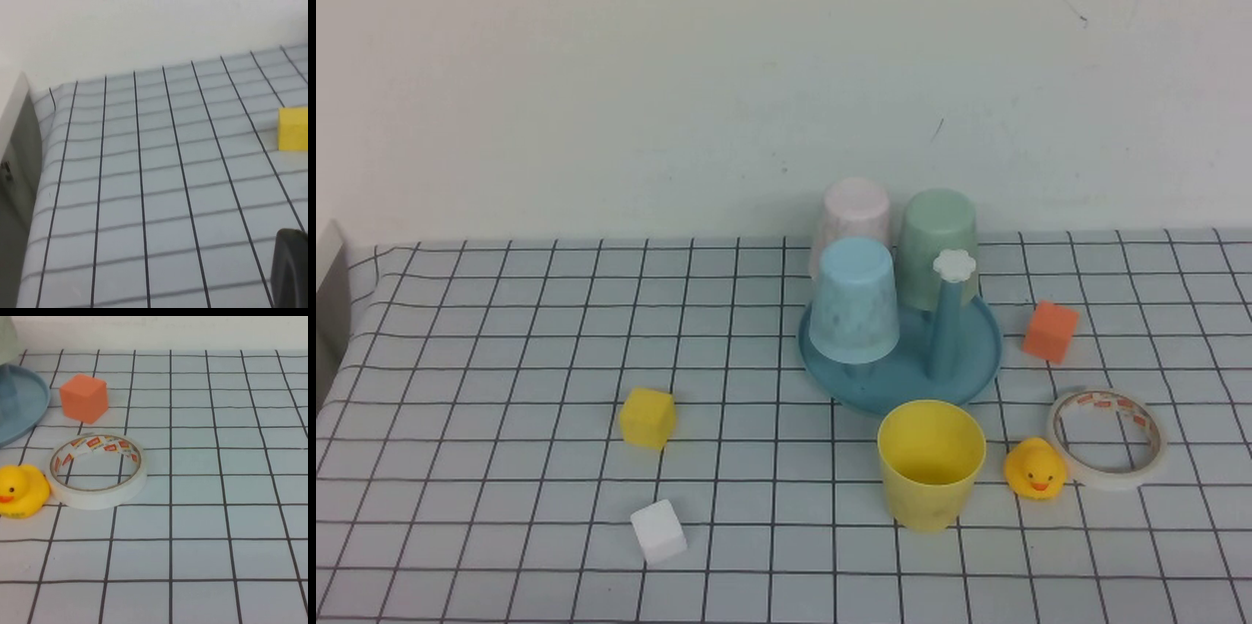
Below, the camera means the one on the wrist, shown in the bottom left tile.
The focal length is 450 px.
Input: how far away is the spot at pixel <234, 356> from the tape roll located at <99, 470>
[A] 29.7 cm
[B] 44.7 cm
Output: [A] 29.7 cm
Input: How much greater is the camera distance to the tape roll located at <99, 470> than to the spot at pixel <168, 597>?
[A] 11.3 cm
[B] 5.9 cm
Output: [A] 11.3 cm
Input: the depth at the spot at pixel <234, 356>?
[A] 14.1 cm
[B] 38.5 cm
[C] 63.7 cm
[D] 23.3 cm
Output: [C] 63.7 cm
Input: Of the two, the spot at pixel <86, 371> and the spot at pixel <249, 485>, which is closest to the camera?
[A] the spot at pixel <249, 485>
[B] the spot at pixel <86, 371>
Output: [A] the spot at pixel <249, 485>
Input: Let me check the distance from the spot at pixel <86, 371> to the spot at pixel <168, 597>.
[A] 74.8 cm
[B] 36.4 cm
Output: [B] 36.4 cm
